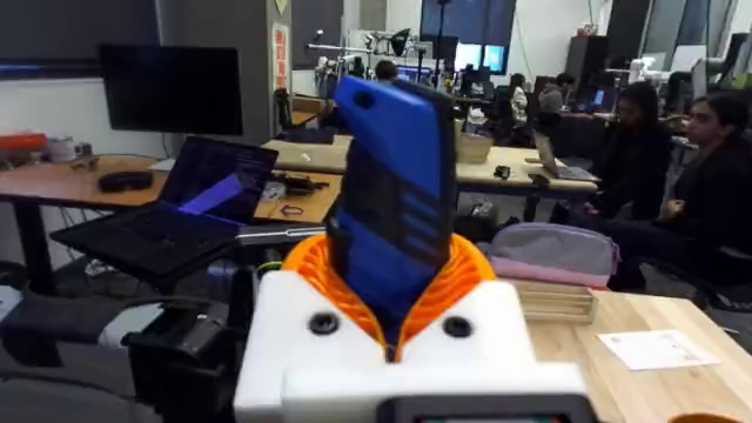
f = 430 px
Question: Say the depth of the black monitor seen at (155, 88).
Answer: 64.4 inches

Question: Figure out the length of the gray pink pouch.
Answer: 9.1 inches

